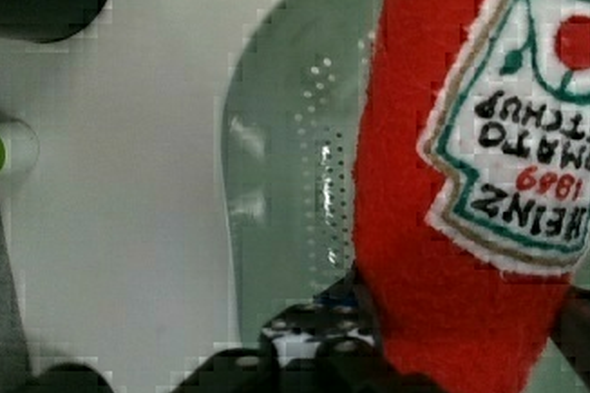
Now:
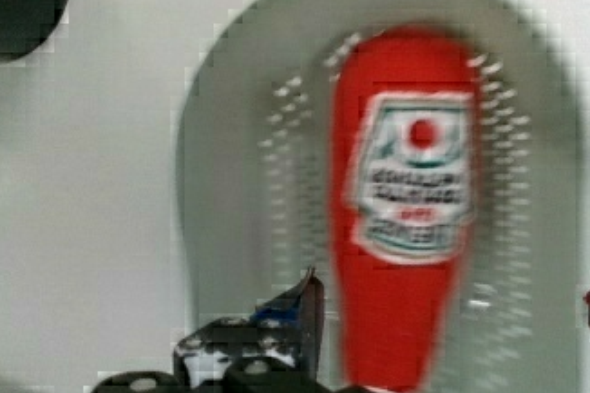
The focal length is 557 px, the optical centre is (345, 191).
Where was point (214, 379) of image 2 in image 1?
on the gripper
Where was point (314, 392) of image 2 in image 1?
on the gripper
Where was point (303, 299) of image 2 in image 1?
on the gripper
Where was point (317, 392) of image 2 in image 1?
on the gripper
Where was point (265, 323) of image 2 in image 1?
on the gripper
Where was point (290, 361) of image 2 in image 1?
on the gripper
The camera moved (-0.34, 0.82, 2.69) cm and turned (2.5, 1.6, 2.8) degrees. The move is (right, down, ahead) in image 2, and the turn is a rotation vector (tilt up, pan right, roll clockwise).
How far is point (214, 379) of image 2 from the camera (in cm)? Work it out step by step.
In image 1: it moves with the camera, so can't triangulate
Estimated depth ≈ 10.7 cm
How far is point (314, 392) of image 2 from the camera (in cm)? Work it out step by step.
In image 1: it moves with the camera, so can't triangulate
Estimated depth ≈ 9.4 cm
